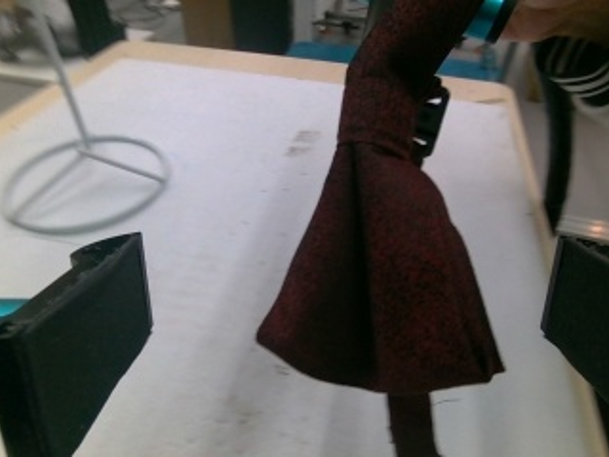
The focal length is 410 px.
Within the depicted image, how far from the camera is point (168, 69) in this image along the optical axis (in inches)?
20.91

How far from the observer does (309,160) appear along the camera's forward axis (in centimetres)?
39.0

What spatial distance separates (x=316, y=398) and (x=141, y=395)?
0.318ft

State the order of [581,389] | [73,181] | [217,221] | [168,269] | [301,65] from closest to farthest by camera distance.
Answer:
[581,389]
[168,269]
[217,221]
[73,181]
[301,65]

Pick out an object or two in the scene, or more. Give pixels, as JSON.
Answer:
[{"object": "ring", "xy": [86, 179]}]

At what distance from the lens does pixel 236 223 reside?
12.90 inches

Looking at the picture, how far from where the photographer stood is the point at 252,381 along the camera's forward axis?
0.234 metres

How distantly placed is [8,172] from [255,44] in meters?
1.843

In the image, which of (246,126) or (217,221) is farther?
(246,126)

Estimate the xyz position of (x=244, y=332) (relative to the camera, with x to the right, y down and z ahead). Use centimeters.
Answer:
(-3.7, 6.5, 25.8)

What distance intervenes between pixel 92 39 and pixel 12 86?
42.6cm

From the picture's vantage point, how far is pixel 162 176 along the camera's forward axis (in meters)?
0.370

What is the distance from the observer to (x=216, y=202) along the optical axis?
1.131 ft

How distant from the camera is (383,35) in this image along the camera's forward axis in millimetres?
109

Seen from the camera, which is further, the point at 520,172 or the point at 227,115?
the point at 227,115

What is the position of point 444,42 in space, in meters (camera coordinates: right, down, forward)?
(0.037, -0.049, 0.110)

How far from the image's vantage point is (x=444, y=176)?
0.379 meters

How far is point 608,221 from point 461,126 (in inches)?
43.31
